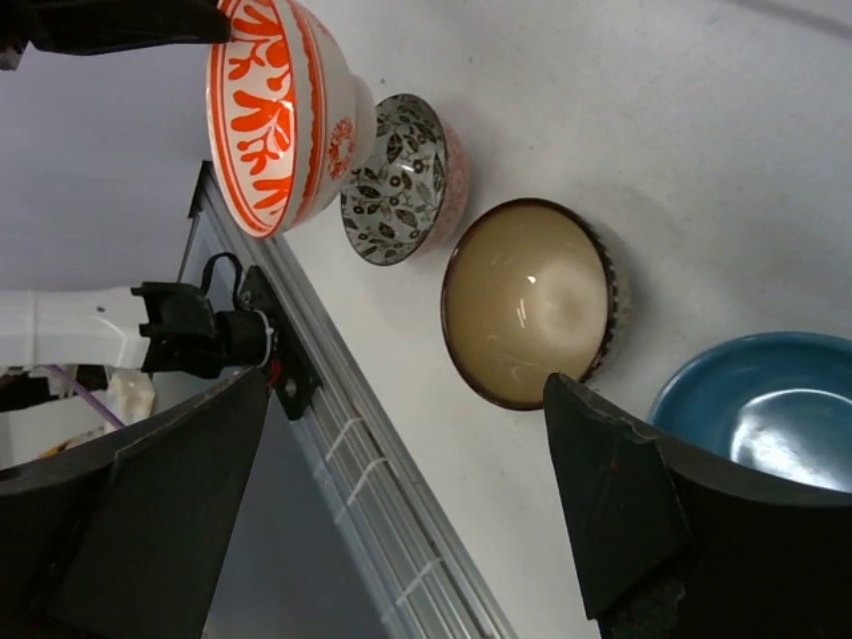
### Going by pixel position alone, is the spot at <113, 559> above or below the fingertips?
In the shot, the spot at <113, 559> is below the fingertips.

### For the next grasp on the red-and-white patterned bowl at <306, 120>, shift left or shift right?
Horizontally, the red-and-white patterned bowl at <306, 120> is offset from the gripper to the left.

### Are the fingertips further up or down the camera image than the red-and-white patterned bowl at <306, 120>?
The fingertips are further down in the camera image.

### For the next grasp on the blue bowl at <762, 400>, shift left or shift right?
Horizontally, the blue bowl at <762, 400> is offset from the gripper to the right.

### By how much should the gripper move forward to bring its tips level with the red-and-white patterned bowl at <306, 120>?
The approach depth from the fingertips to the red-and-white patterned bowl at <306, 120> is about 11.5 cm.

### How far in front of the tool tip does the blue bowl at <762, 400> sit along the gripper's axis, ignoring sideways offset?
Looking down the gripper's axis, the fingertips are behind the blue bowl at <762, 400> by 4.2 cm.

